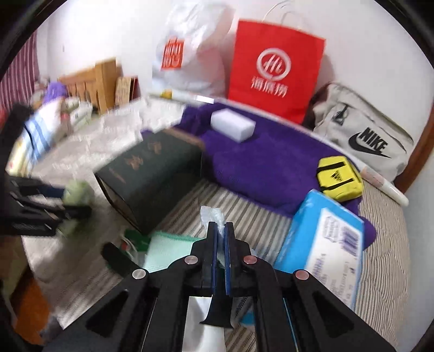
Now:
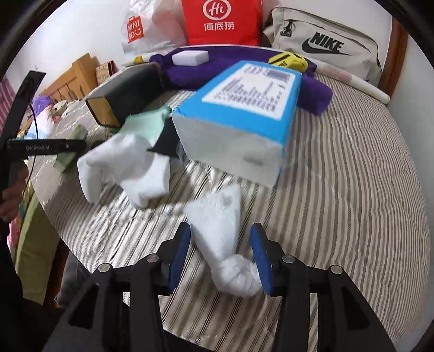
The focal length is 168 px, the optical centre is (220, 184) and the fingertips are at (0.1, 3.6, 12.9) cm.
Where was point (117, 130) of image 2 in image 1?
[141, 245]
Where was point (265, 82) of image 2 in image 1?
[341, 264]
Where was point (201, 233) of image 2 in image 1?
out of view
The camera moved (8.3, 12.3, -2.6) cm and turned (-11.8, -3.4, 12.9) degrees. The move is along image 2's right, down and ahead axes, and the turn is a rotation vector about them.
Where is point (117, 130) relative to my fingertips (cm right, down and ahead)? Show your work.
In image 1: (141, 245)
Lens distortion: too large to triangulate
Depth: about 20.6 cm
Right of the camera: about -15.3 cm
Down from the camera: about -8.0 cm
Offset = (right, down, depth) - fingertips = (-15.3, -8.0, 20.6) - (0.1, 3.6, 12.9) = (-15.4, -11.6, 7.7) cm
Would the fingertips close on that exact spot? no
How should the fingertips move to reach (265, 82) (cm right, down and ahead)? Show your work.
In image 1: (341, 264)
Lens distortion: too large to triangulate
Depth: about 13.7 cm
Right of the camera: about 4.4 cm
Down from the camera: about -10.0 cm
Offset = (right, down, depth) - fingertips = (4.4, -10.0, 13.7) - (0.1, 3.6, 12.9) = (4.3, -13.6, 0.8) cm
Would the fingertips close on that exact spot? no
